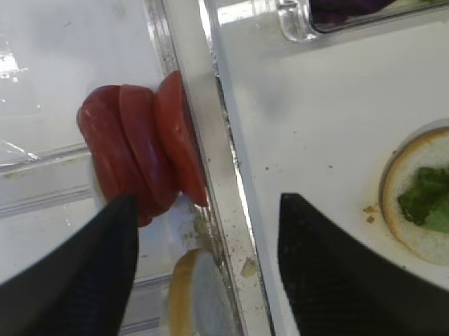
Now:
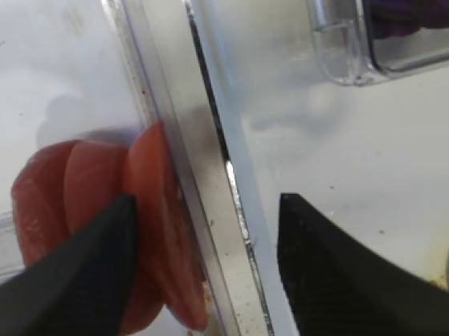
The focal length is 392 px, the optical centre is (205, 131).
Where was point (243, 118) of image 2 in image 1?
[233, 80]
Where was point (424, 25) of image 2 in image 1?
[347, 13]
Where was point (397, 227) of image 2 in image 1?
[341, 163]
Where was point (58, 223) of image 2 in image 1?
[115, 120]
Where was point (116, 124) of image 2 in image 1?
[144, 83]
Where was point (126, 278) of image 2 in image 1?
on the gripper
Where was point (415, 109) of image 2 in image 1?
[349, 76]
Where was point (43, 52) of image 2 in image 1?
[97, 30]
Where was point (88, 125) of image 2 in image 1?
[124, 83]
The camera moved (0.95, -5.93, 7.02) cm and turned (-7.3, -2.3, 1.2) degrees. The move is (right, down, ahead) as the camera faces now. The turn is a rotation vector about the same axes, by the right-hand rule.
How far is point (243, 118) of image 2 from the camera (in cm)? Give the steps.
In image 1: (233, 80)
Lens distortion: small
Without the rotation = (233, 80) rotated by (7.3, 2.3, -1.2) degrees = (248, 27)
Disparity in y = 27 - 118 = -91 px
Pixels from centre = 27 - 131 = -104 px
Depth = (focal length × move down - pixels from centre × move ahead) / disparity = (392 × (-5.93) - (-104) × 7.02) / (-91) = (-2324.56 - (-730.08)) / (-91) = -1594.48 / (-91) = 17.5 cm
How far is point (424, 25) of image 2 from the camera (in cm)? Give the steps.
In image 1: (347, 13)
Lens distortion: small
Without the rotation = (347, 13) rotated by (7.3, 2.3, -1.2) degrees = (369, -50)
Disparity in y = -50 - 25 = -75 px
Pixels from centre = -50 - 131 = -181 px
Depth = (focal length × move down - pixels from centre × move ahead) / disparity = (392 × (-5.93) - (-181) × 7.02) / (-75) = (-2324.56 - (-1270.62)) / (-75) = -1053.94 / (-75) = 14.1 cm
